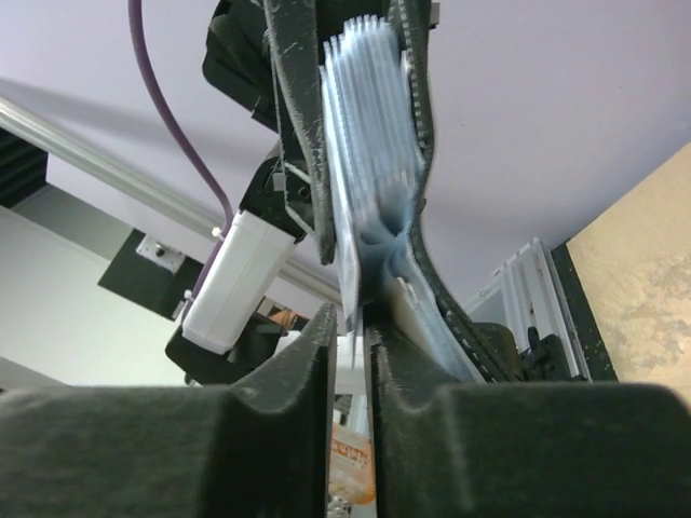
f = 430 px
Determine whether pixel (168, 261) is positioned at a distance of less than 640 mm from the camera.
Nope.

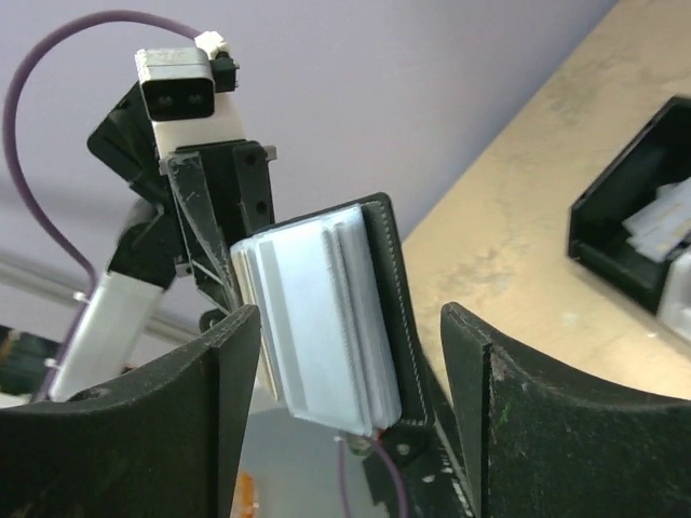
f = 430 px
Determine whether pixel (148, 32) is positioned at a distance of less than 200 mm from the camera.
Nope.

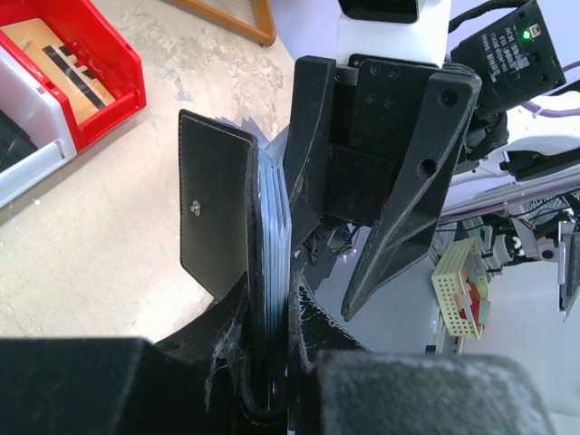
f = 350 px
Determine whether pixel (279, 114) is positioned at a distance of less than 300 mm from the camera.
Nope.

